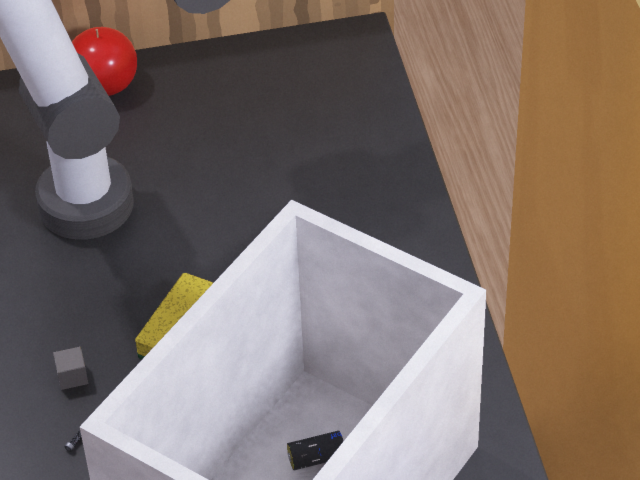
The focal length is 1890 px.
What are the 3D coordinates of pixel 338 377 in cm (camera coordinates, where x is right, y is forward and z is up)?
(1.8, 179.7, -13.1)

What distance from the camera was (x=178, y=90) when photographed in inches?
83.05

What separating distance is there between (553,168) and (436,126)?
3.450 feet

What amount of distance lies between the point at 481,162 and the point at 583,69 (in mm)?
1184

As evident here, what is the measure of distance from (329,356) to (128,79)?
0.467 metres

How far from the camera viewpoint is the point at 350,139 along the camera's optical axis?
6.718ft

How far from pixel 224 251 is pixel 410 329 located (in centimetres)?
32.5

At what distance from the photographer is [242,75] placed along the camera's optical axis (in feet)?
6.967

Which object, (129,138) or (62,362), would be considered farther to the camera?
(129,138)

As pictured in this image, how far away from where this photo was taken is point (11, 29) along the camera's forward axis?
5.758ft

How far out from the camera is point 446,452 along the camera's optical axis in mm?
1687

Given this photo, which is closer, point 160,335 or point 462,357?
point 462,357

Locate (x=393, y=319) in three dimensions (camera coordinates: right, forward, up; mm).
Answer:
(65, 1683, -71)

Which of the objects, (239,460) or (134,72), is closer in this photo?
(239,460)

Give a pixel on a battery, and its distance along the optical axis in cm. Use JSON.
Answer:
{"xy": [313, 450], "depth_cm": 173.1}

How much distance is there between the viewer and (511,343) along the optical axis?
104.60 inches

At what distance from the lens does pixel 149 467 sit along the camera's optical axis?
1.488 meters

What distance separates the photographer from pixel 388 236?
1.948 metres
